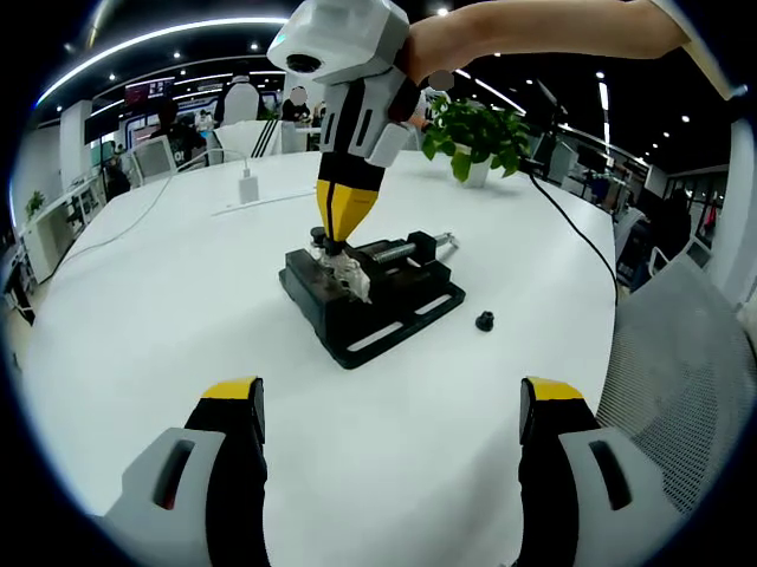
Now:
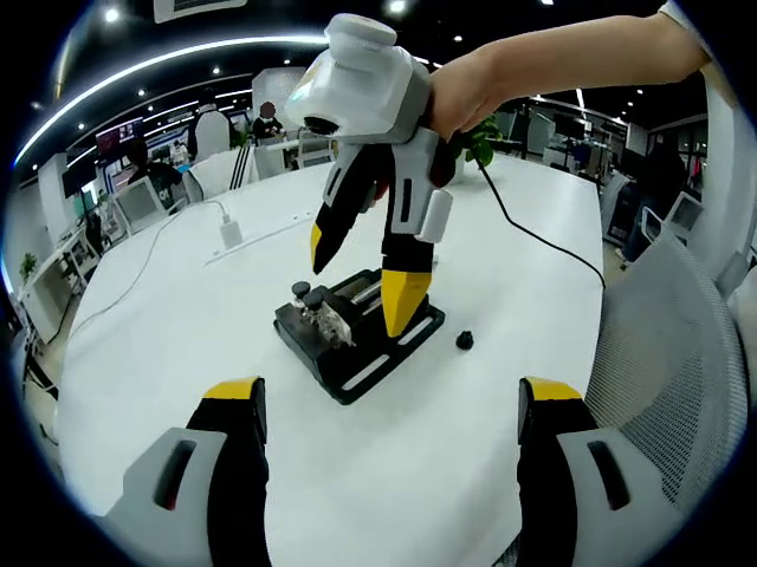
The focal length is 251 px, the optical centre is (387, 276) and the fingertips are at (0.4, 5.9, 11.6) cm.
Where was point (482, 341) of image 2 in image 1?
[502, 325]
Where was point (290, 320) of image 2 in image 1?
[301, 264]
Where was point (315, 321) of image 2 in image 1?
[330, 266]
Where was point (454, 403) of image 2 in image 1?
[470, 383]
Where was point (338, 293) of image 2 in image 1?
[359, 250]
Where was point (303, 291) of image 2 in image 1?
[322, 234]
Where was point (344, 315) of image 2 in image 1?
[364, 268]
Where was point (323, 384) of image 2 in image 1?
[326, 343]
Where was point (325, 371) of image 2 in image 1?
[333, 325]
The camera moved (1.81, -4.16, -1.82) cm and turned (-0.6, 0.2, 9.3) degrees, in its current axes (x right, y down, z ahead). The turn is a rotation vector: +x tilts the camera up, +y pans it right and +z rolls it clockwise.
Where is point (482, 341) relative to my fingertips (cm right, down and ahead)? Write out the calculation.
In image 1: (502, 325)
Lens distortion: small
Without the rotation = (502, 325) rotated by (0.6, -0.2, -9.3) degrees = (507, 303)
Disparity in y = 303 - 341 = -38 px
Pixels from centre = 303 - 276 = 27 px
Depth = (focal length × move down - pixels from centre × move ahead) / disparity = (251 × (-4.16) - 27 × (-1.82)) / (-38) = (-1044.16 - (-49.14)) / (-38) = -995.02 / (-38) = 26.2 cm
Right of the camera ≈ 10.7 cm
Down from the camera ≈ 7.3 cm
From the fingertips = (right, down, depth) - fingertips = (10.7, 7.3, 26.2) - (0.4, 5.9, 11.6) = (10.3, 1.4, 14.6) cm
Would the fingertips close on that exact spot? no
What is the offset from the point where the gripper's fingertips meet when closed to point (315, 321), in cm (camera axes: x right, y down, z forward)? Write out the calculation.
In image 1: (330, 266)
Lens distortion: small
Without the rotation = (330, 266) rotated by (0.6, -0.2, -9.3) degrees = (328, 273)
Disparity in y = 273 - 321 = -48 px
Pixels from centre = 273 - 276 = -3 px
Depth = (focal length × move down - pixels from centre × move ahead) / disparity = (251 × (-4.16) - (-3) × (-1.82)) / (-48) = (-1044.16 - 5.46) / (-48) = -1049.62 / (-48) = 21.9 cm
Right of the camera ≈ -6.6 cm
Down from the camera ≈ 4.1 cm
From the fingertips = (right, down, depth) - fingertips = (-6.6, 4.1, 21.9) - (0.4, 5.9, 11.6) = (-7.0, -1.8, 10.3) cm
Would the fingertips close on that exact spot? no
